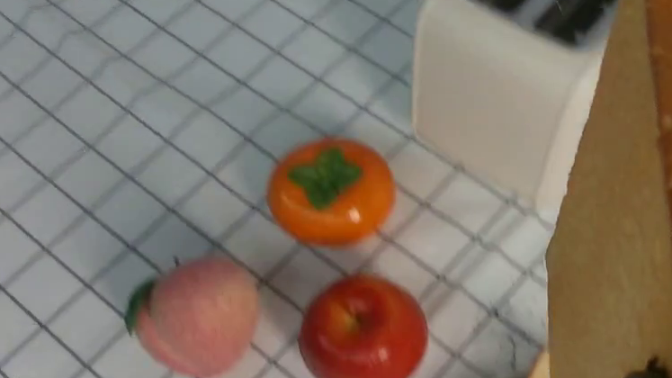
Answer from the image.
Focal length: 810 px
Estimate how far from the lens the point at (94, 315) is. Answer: I'd say 589 mm.
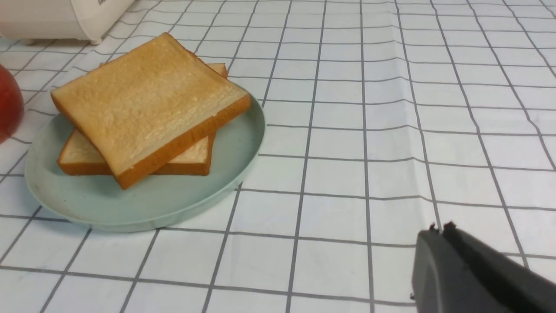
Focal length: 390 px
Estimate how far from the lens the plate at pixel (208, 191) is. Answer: I'd say 292 mm.
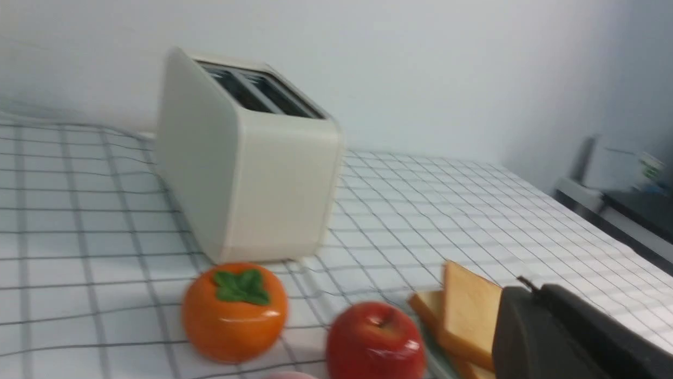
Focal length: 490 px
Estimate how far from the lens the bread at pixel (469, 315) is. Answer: I'd say 484 mm.
